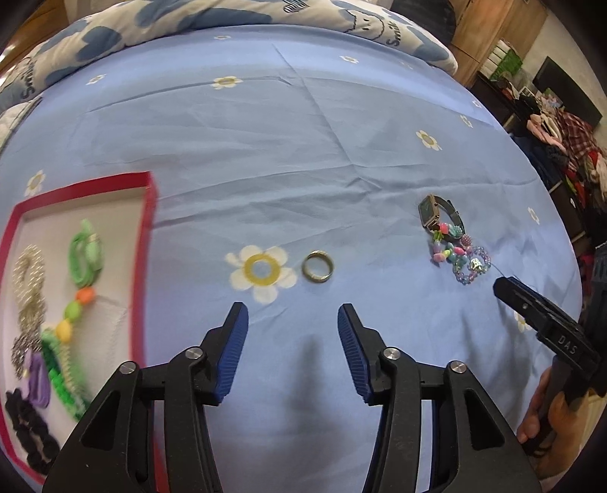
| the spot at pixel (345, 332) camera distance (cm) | 10.5 |
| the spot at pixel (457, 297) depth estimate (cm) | 18.5 |
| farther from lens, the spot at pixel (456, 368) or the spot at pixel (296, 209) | spot at pixel (296, 209) |
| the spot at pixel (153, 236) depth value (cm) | 16.5 |
